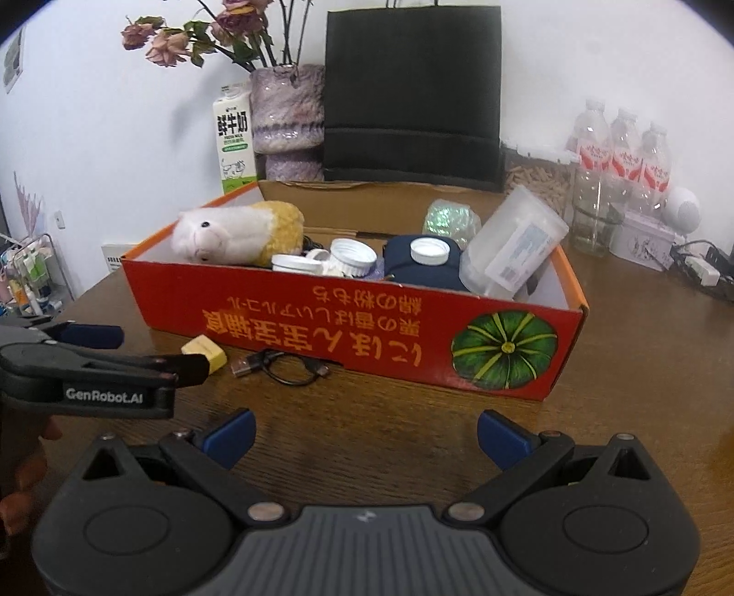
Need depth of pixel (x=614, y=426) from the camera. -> 6.8 in
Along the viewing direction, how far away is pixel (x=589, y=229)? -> 14.8 in
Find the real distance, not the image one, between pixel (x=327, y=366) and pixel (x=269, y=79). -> 18.0 in
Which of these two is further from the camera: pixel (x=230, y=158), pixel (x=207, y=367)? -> pixel (x=230, y=158)
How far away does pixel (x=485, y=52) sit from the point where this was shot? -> 12.0 in
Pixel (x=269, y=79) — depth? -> 15.6 in
